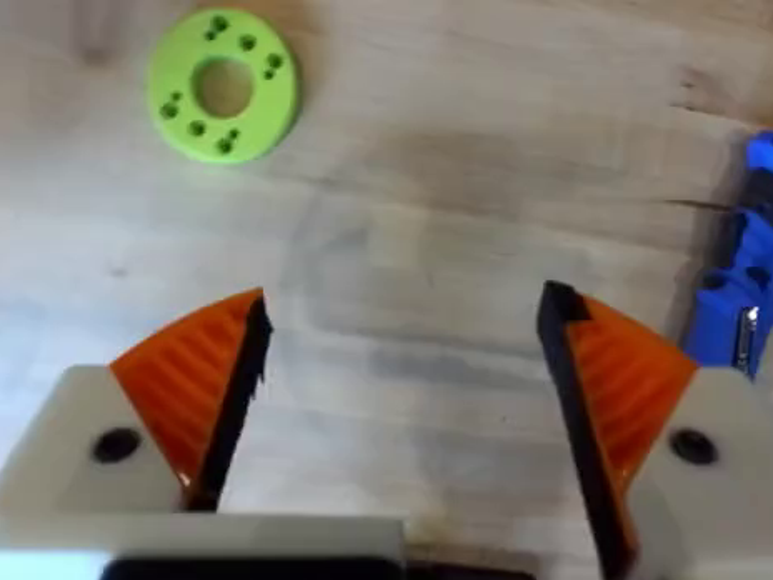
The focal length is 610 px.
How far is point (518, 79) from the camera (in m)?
0.395
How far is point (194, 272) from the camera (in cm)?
40.0
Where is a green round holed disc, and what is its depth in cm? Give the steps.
Location: (219, 34)
Endpoints: (149, 85), (297, 85)
Apparent size = 297 - 149 = 148 px
True size: about 8.8 cm
Distance from the camera = focal length * true size / apparent size = 610 * 8.8 / 148 = 36.3 cm
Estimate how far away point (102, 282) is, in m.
0.397
